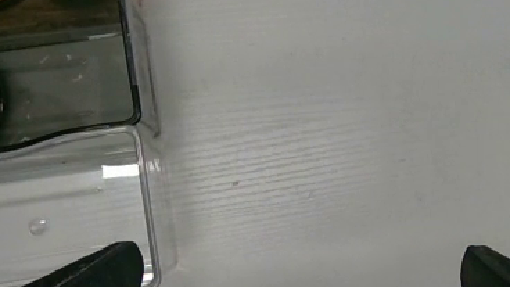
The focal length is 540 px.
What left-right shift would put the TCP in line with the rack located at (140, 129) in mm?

left: 85

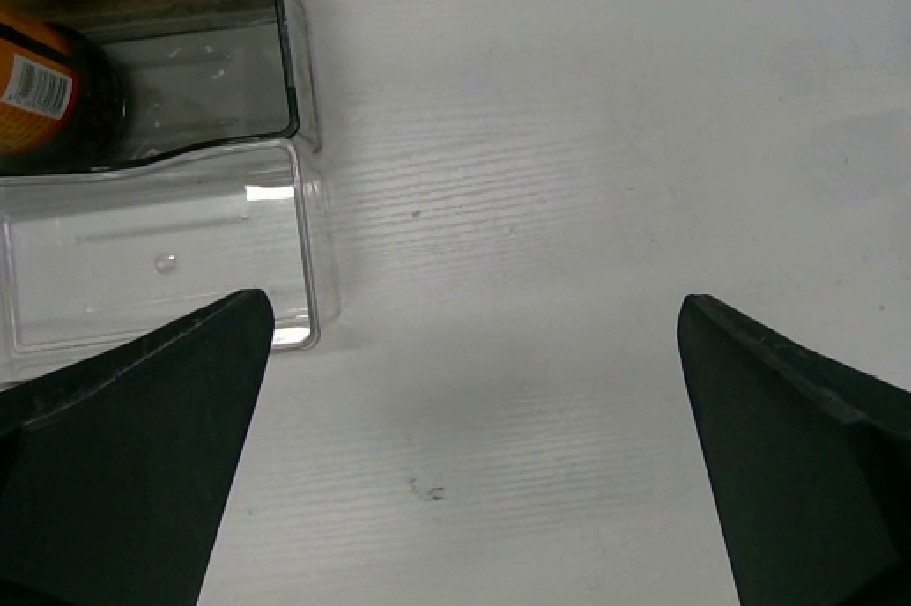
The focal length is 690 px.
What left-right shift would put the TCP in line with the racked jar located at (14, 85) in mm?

left: 165

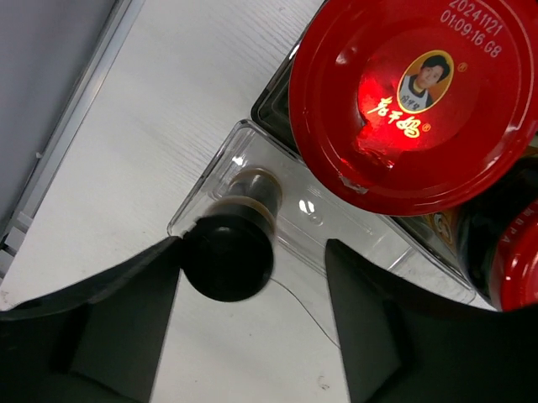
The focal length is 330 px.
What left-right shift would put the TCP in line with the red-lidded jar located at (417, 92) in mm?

right: 44

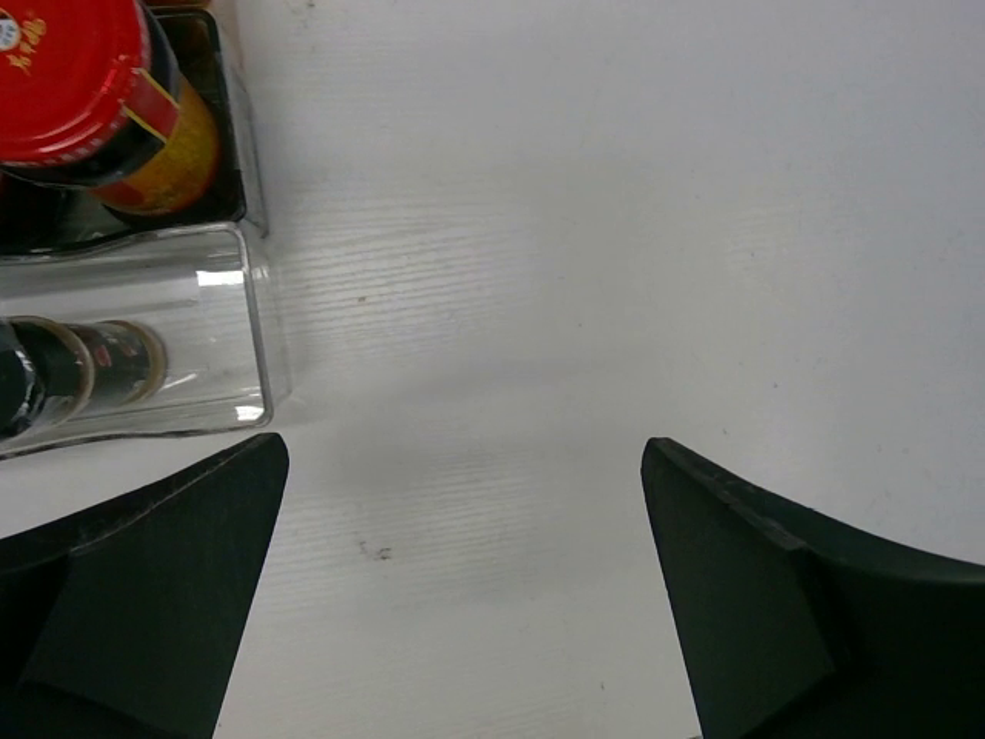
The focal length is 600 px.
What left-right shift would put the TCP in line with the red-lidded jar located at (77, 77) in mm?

left: 100

